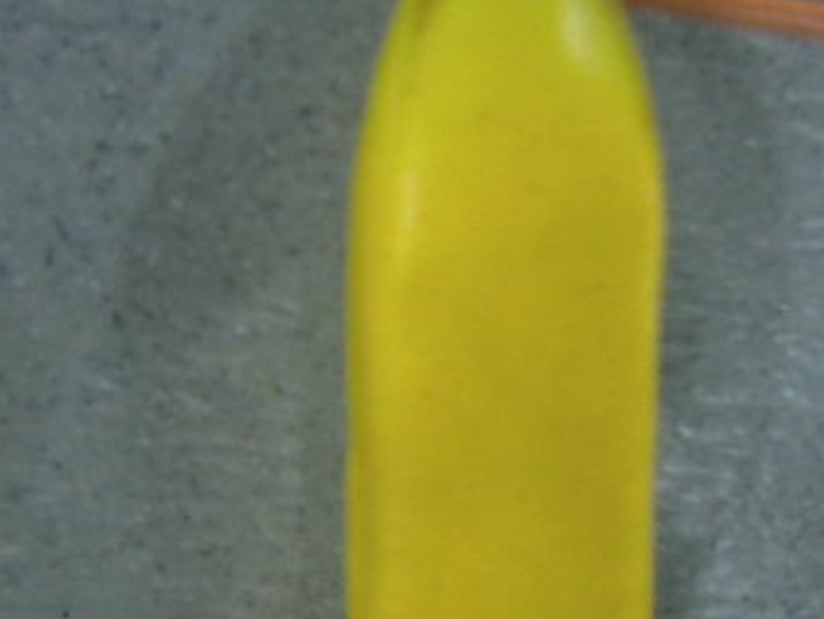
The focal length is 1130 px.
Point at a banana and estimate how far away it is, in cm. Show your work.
Position in the image: (505, 252)
Opposite edges: (349, 397), (654, 397)
Size in pixels = 654 - 349 = 305 px
True size ~ 3.4 cm
Depth = focal length * true size / size in pixels = 1130 * 3.4 / 305 = 12.6 cm
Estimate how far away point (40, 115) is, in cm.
12.0
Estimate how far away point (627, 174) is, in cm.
12.0
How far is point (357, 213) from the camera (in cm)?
12.1
